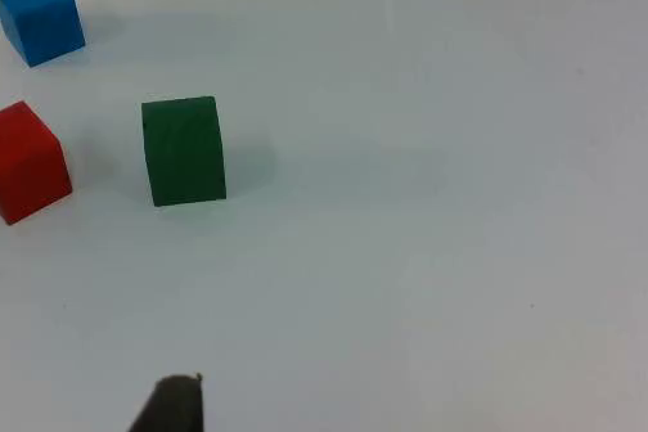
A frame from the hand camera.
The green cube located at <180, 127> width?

About 4.8 cm across.

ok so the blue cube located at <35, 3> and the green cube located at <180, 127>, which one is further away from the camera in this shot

The blue cube is the farther one.

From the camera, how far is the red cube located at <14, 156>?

That's 49.1 cm.

